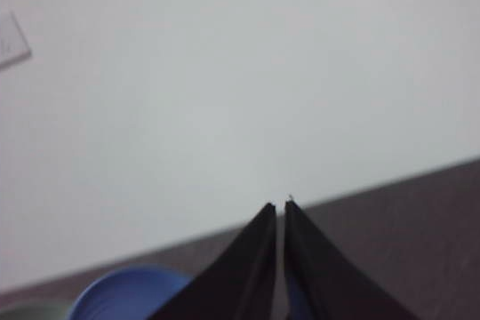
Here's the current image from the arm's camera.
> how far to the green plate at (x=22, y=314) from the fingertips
roughly 42.6 centimeters
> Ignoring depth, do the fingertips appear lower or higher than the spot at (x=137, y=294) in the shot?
higher
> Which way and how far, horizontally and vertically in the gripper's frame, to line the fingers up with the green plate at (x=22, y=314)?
26.3 centimeters to the left, 26.4 centimeters down
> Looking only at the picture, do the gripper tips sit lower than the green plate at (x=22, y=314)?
no
